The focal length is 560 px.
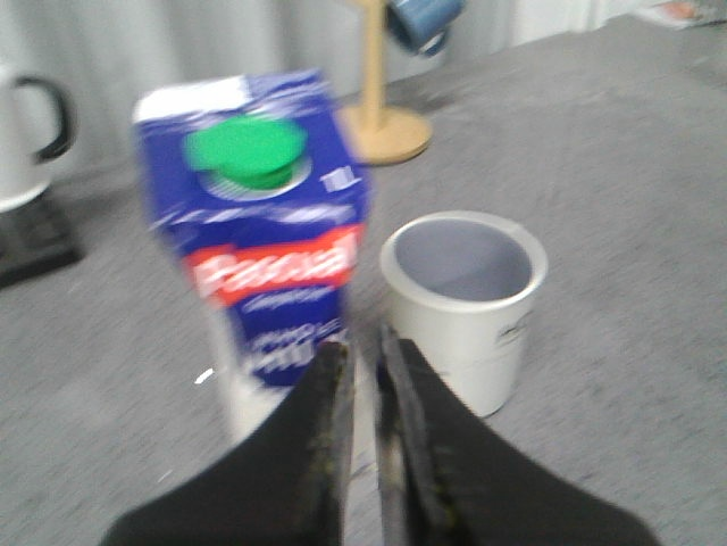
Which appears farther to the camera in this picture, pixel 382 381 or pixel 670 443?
pixel 670 443

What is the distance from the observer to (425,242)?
1.042 ft

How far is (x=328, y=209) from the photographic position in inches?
7.08

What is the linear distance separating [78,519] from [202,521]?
11.00 inches

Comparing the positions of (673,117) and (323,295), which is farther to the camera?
(673,117)

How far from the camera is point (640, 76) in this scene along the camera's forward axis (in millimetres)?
751

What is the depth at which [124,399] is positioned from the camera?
1.113 ft

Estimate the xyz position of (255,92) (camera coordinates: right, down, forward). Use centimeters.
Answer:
(-4.0, -5.7, 20.6)

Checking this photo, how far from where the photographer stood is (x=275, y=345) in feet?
0.653

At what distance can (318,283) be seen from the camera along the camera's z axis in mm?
187

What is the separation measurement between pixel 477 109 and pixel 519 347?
432 millimetres

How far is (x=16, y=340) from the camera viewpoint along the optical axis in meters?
0.379

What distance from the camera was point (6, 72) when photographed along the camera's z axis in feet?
1.178

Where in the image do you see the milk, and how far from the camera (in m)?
(267, 243), 0.179 m

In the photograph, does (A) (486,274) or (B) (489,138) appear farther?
(B) (489,138)

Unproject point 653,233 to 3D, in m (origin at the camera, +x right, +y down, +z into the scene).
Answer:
(0.240, -0.012, 0.466)

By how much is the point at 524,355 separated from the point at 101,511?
257 millimetres

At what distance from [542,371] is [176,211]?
0.861ft
